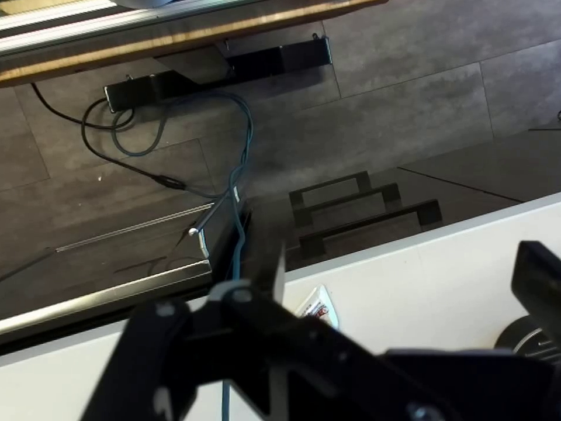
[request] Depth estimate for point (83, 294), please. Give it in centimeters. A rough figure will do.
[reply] approx. 60 centimeters
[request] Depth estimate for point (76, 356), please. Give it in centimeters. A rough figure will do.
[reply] approx. 54 centimeters
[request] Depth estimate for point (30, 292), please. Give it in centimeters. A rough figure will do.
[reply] approx. 73 centimeters
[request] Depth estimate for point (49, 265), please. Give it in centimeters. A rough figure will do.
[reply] approx. 99 centimeters
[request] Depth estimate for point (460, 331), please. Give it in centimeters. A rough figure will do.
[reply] approx. 54 centimeters
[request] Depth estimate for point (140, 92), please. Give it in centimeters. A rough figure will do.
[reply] approx. 129 centimeters
